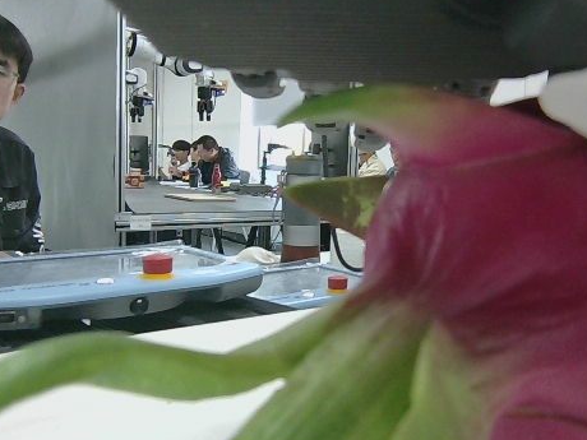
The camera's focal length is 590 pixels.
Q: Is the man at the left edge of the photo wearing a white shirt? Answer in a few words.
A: No, it's dark.
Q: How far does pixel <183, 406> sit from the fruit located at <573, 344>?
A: 262 mm
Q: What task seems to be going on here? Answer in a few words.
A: Robot handling a dragon fruit
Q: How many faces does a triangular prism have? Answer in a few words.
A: Five faces
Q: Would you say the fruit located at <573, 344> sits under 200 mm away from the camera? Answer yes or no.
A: yes
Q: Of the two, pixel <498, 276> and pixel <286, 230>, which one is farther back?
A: pixel <286, 230>
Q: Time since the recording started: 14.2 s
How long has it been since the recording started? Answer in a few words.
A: 14.2 s
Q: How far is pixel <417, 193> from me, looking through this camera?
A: 103 mm
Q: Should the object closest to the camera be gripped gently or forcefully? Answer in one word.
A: Gently
